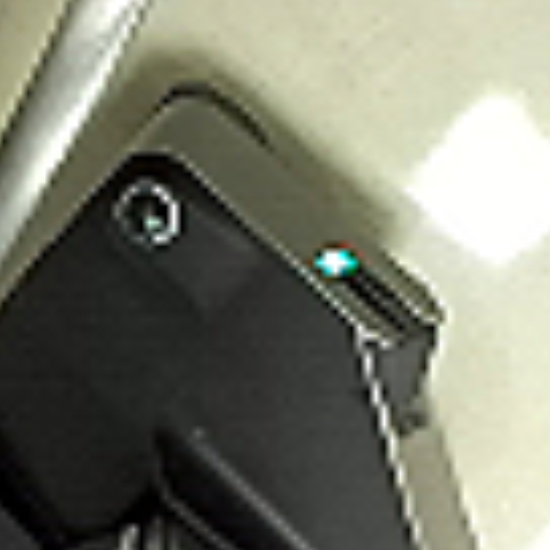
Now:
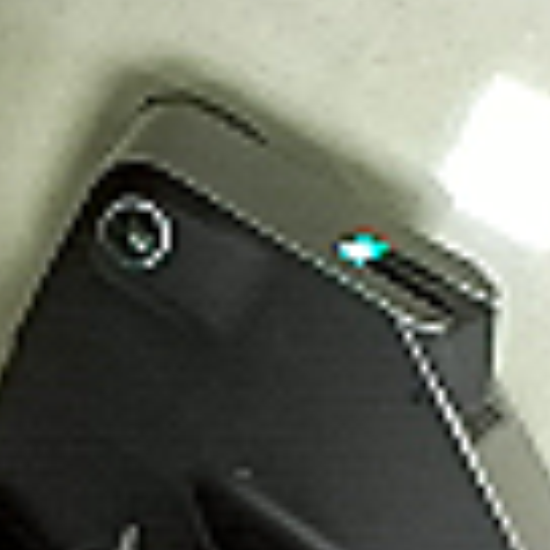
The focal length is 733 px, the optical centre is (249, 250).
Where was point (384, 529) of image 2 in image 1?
[308, 496]
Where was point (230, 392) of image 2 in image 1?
[202, 361]
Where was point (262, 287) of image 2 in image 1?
[247, 279]
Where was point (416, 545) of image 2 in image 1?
[332, 514]
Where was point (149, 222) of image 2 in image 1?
[160, 205]
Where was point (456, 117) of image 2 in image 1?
[440, 153]
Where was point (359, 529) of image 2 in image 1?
[288, 493]
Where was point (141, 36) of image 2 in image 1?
[175, 22]
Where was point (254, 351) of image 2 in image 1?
[230, 331]
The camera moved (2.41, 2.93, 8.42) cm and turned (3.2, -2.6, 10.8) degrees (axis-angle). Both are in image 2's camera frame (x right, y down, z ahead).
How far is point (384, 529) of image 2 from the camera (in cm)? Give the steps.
Match in image 1: (308, 496)
Lens distortion: small
Without the rotation = (308, 496) rotated by (-3.2, 2.6, -10.8) degrees = (393, 525)
Disparity in x = 393 - 384 = 9 px, too small to triangulate
Depth by eye ~ 52.0 cm
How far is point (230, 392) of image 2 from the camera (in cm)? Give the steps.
Match in image 1: (202, 361)
Lens distortion: small
Without the rotation = (202, 361) rotated by (-3.2, 2.6, -10.8) degrees = (261, 407)
Disparity in x = 261 - 230 = 31 px
Pixels from centre = 261 - 249 = 12 px
Depth = (focal length * move right - pixels from centre * move ahead) / disparity = (733 * 2.41 - 12 * 8.42) / 31 = (1766.53 - 101.04) / 31 = 1665.49 / 31 = 53.7 cm
